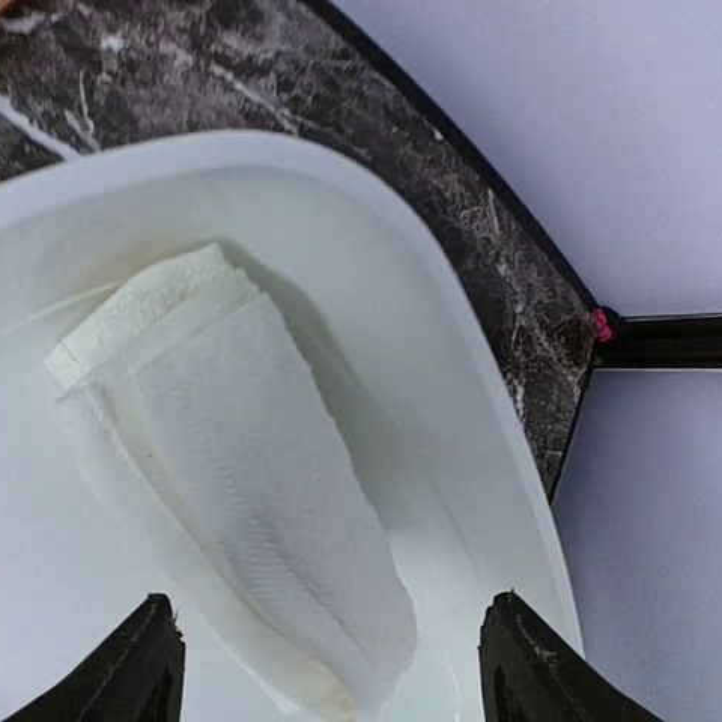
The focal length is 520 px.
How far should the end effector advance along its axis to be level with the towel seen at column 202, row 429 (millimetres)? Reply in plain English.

Around 45 mm forward.

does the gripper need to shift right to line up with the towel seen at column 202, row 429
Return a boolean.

false

